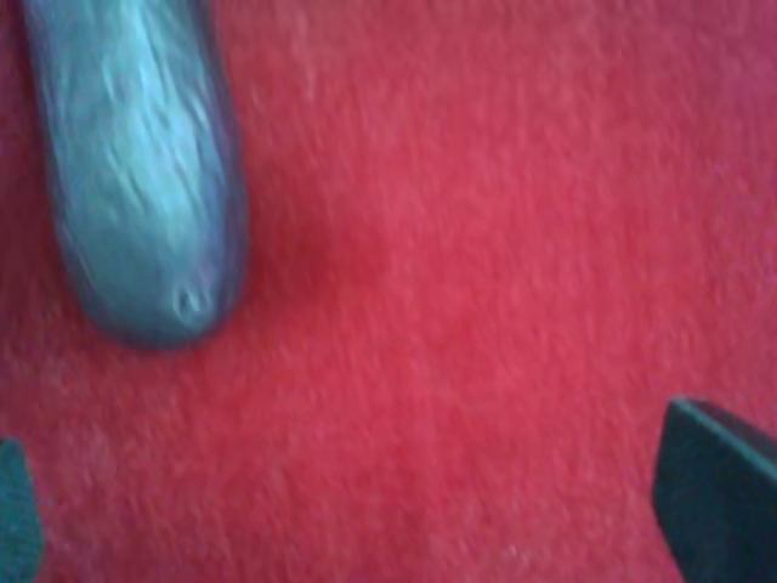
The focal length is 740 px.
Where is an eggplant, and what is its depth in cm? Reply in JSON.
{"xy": [149, 194], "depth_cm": 16.4}
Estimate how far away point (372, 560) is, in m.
0.226
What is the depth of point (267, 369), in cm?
21.2
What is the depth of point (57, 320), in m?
0.201
